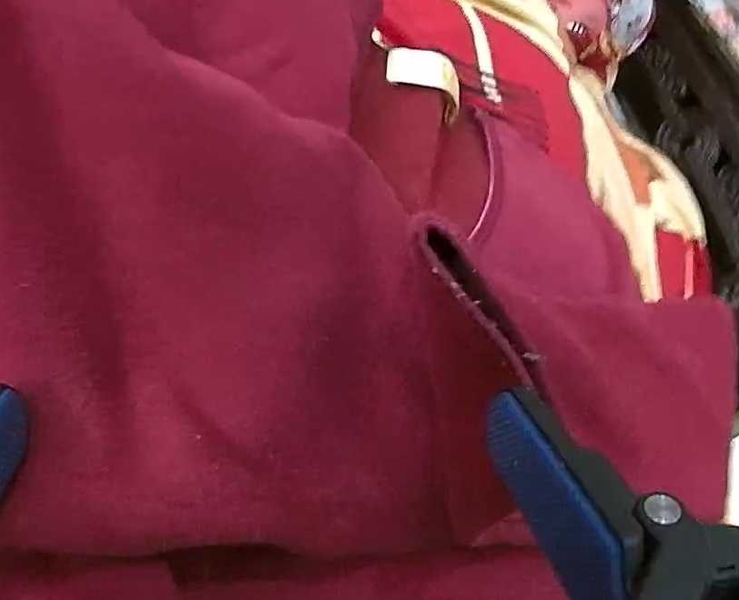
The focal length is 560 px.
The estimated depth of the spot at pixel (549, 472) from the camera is 96 mm.
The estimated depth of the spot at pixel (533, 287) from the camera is 244 mm.
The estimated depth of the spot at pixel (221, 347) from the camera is 128 mm.
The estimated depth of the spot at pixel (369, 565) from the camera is 164 mm.
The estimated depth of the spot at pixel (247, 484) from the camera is 125 mm.
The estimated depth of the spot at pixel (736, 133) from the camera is 974 mm.
